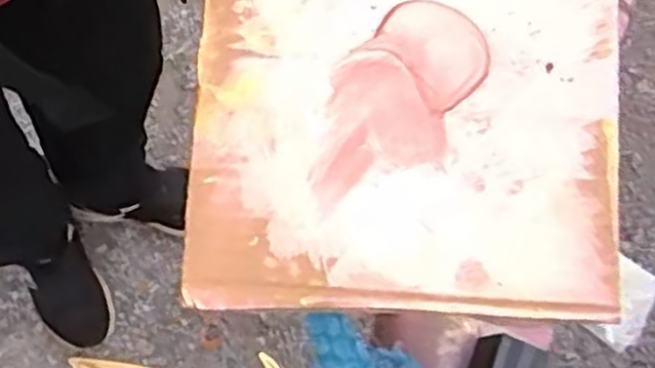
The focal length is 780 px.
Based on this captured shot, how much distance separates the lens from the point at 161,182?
1.004 metres

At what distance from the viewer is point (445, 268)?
1.088 ft

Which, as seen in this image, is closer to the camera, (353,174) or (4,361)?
(353,174)

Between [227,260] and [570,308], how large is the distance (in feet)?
0.467

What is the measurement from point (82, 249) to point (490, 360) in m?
0.695

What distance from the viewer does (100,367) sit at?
1.348ft

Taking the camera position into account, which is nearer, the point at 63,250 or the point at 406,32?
the point at 406,32

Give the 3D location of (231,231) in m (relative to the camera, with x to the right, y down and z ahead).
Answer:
(-0.039, 0.019, 0.319)

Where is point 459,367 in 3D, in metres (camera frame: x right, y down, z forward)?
(0.073, 0.103, 0.465)

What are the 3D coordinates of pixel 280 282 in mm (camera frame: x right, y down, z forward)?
(-20, 39, 319)

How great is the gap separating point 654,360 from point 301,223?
930mm

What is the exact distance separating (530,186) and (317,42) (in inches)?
4.23

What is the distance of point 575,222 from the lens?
34.3 cm

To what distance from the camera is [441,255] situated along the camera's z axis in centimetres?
33.1

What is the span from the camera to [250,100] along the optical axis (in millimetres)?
325

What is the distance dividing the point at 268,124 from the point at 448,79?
0.078 meters

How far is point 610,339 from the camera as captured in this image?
1.113 metres

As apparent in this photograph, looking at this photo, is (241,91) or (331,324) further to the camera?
(331,324)

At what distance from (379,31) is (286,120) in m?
0.056

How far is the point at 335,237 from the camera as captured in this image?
12.80 inches

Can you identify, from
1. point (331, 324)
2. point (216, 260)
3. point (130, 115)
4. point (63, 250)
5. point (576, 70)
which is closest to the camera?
point (216, 260)

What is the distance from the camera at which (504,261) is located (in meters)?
0.335

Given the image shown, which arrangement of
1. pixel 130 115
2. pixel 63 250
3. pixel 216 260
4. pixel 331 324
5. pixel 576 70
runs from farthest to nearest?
pixel 63 250
pixel 130 115
pixel 331 324
pixel 576 70
pixel 216 260
